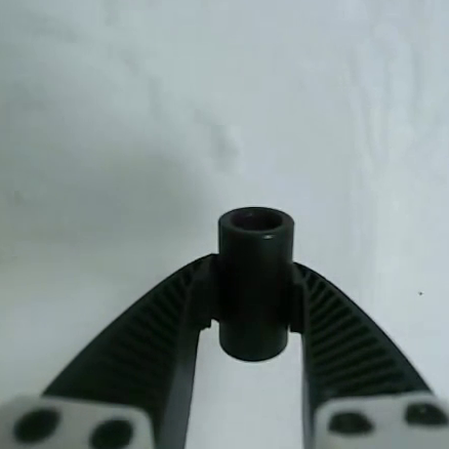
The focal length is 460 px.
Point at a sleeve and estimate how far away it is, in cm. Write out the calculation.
Pixel: (255, 253)
Edge pixels: (256, 207), (256, 361)
Size in pixels = 361 - 207 = 154 px
Physical size ≈ 4.2 cm
Distance = focal length * physical size / size in pixels = 460 * 4.2 / 154 = 12.5 cm
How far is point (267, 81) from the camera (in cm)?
16.7
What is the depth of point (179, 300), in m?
0.109
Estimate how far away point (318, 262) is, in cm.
17.2
